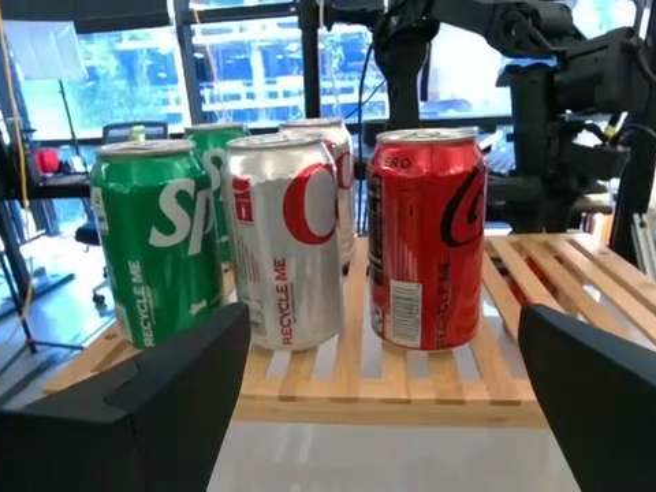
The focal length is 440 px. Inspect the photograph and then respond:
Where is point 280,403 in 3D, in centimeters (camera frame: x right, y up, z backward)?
(-2.5, -8.4, -23.4)

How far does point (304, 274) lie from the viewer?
0.245 m

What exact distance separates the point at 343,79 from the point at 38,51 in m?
2.130

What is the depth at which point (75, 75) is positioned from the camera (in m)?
3.150

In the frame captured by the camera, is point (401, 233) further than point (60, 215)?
No

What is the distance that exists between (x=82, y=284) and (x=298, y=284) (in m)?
3.341

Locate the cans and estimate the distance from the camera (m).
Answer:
(425, 234), 0.225 m

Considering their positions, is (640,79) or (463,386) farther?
(640,79)

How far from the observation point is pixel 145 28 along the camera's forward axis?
3292 mm

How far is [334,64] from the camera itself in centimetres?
315.0

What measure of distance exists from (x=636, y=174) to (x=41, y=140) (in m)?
3.969

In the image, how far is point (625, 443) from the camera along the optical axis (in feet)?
0.230

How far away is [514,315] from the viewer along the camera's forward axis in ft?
0.981

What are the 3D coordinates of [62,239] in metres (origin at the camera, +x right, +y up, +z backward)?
(-2.049, 0.047, -3.417)

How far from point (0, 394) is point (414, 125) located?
2.212m

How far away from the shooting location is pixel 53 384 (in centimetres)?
25.1

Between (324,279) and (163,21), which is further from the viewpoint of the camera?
(163,21)

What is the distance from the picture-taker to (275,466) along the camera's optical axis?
38.1 cm
